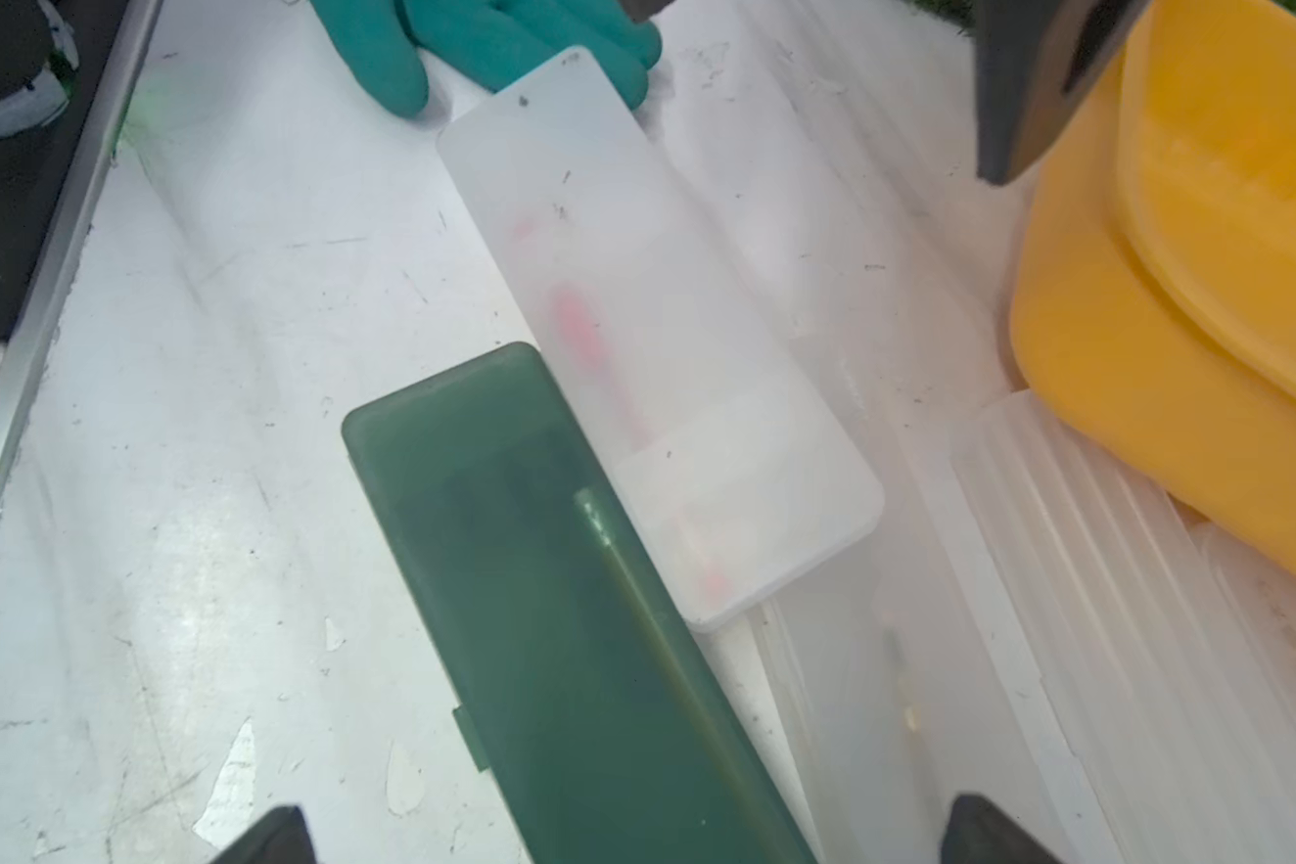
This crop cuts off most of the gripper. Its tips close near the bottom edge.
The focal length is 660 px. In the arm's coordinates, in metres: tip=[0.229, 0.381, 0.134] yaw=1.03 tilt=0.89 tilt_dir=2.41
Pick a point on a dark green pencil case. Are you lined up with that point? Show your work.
Dark green pencil case: at (596, 703)
Spot straight below the gripper: (541, 804)
Error right in the picture ≈ 0.014 m
Error up in the picture ≈ 0.025 m
Picture right, in the arm's axes = (cos(yaw), sin(yaw)) = (cos(1.03), sin(1.03)) = (0.515, 0.857)
Picture up, in the arm's axes = (-sin(yaw), cos(yaw)) = (-0.857, 0.515)
Move = error right × picture right + error up × picture up = 0.014 × (0.515, 0.857) + 0.025 × (-0.857, 0.515) = (-0.014, 0.025) m
Goal = tip + move = (0.229, 0.381) + (-0.014, 0.025) = (0.215, 0.406) m
Distance to move = √((-0.014)² + 0.025²) = 0.029 m
Lined up (within 0.02 m)? 0.029 ≥ 0.02, so no
